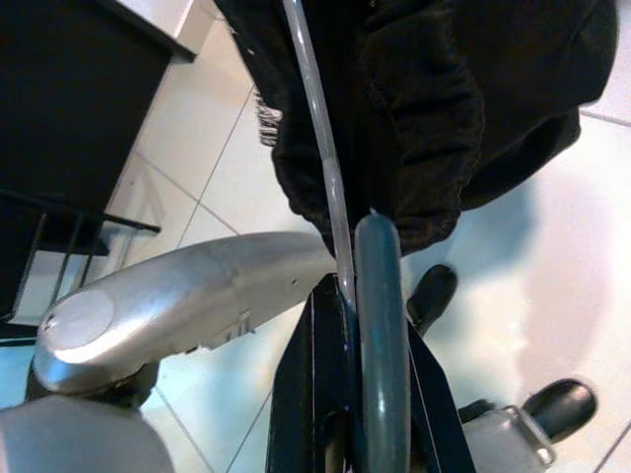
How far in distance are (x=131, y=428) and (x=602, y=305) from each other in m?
0.640

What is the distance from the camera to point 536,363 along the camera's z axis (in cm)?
63.0

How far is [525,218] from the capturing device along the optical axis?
2.189ft

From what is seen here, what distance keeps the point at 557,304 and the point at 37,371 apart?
678 mm

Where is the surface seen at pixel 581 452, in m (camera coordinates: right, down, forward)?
(0.389, 0.328, 0.584)

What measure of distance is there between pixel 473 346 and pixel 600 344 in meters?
0.182

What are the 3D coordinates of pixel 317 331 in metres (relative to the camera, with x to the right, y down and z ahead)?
(0.000, 0.019, 0.076)

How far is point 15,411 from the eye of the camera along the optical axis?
24.7cm

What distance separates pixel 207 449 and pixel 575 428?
83.3cm

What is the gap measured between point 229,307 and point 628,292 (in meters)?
0.579

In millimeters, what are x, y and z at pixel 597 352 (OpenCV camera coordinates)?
(414, 180, 583)

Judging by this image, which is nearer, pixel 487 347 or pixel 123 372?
pixel 123 372

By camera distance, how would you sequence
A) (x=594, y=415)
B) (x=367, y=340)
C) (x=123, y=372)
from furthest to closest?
(x=594, y=415) > (x=123, y=372) > (x=367, y=340)

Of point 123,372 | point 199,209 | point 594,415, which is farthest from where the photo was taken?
point 199,209

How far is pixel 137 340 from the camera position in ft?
0.993

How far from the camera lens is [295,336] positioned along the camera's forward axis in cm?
7.9

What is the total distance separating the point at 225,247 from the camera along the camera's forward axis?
372mm

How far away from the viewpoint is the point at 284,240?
16.27 inches

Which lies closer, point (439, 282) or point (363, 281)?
point (363, 281)

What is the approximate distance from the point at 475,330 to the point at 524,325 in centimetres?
7.7

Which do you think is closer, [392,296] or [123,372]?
[392,296]

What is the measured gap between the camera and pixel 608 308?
587mm

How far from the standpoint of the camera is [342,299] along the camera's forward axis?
0.083 meters
